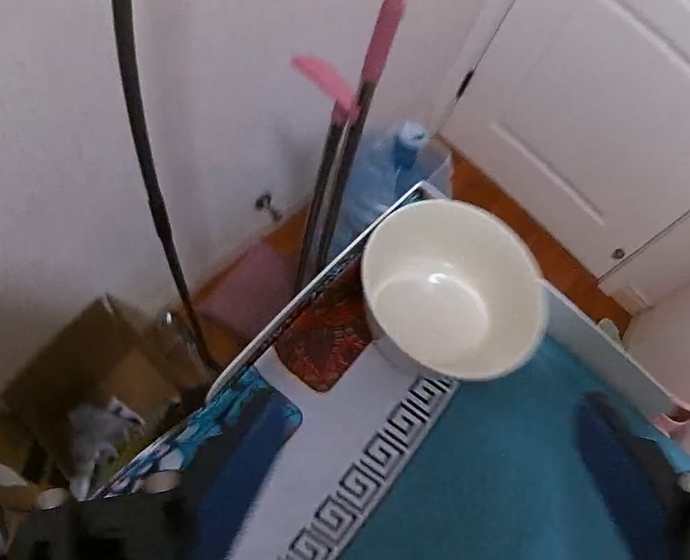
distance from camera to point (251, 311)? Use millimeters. 1038 mm.
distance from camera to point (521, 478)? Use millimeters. 246 mm.
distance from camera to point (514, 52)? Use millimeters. 1070 mm.
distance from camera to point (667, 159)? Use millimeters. 898 mm.
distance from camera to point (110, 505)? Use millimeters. 70 mm.
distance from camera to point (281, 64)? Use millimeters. 711 mm.
